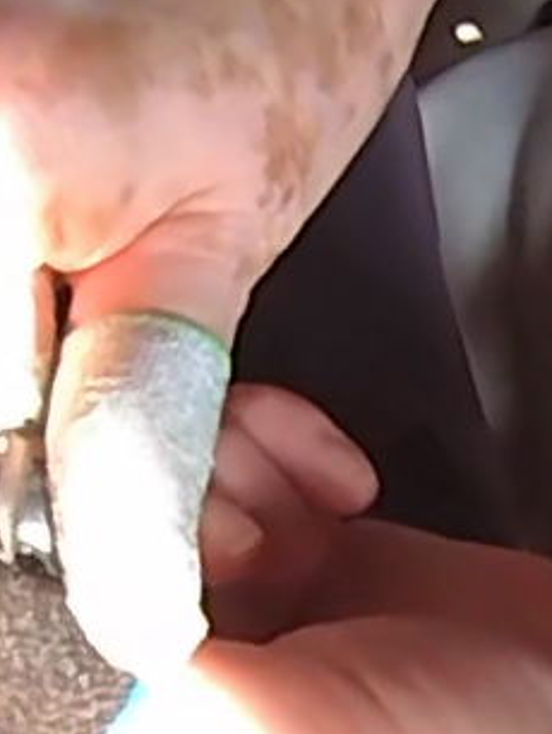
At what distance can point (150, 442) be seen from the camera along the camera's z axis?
16.3 cm

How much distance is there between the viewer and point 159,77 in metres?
0.166

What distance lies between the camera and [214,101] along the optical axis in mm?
172

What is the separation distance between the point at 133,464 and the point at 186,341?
0.017m

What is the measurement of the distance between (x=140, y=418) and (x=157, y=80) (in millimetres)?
41

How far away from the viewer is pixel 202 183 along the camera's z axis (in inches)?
6.94

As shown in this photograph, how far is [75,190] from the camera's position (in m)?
0.163

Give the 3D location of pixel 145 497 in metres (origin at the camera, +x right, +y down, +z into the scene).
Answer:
(-0.015, 0.015, 0.162)

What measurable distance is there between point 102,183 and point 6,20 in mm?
23

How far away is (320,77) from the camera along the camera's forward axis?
0.601 feet

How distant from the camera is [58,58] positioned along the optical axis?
0.518 ft

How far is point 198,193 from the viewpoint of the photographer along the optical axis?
177 millimetres

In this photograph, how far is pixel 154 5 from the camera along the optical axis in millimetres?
169

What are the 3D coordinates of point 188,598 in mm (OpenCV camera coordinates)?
(-10, 26, 162)

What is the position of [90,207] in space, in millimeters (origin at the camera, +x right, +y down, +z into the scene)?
(-22, -19, 166)
